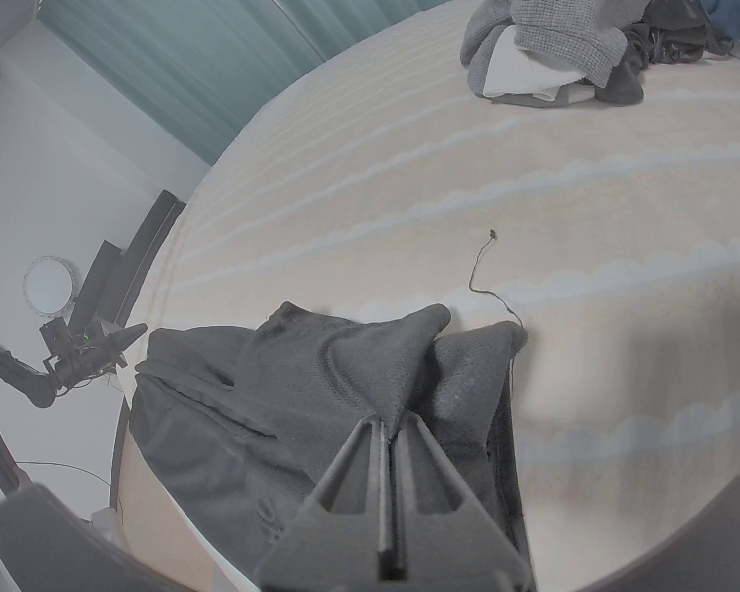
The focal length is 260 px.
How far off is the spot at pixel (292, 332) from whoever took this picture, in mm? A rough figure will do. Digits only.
182
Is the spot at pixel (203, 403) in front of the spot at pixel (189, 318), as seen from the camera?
yes
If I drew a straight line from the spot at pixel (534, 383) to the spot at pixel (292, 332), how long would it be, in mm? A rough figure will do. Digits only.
155
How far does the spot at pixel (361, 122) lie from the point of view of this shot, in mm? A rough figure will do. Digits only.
316
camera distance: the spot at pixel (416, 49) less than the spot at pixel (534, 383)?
no
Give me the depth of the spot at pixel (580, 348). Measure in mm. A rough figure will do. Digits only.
96
